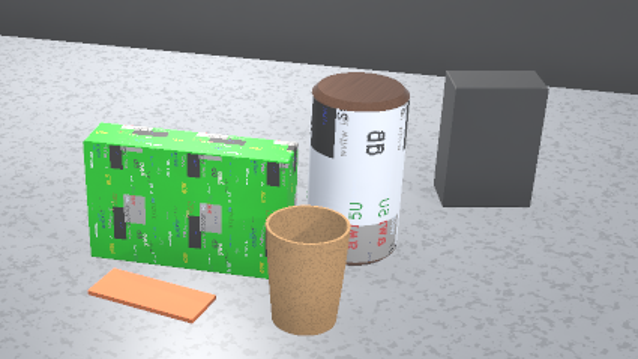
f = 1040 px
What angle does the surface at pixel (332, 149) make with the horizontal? 90°.
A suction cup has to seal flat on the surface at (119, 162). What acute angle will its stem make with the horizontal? 0°.
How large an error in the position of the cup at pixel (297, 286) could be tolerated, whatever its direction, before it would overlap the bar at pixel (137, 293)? 40 millimetres.
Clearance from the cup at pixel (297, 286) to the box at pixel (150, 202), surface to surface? 20 millimetres.
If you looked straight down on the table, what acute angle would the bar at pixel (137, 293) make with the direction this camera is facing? 69°.
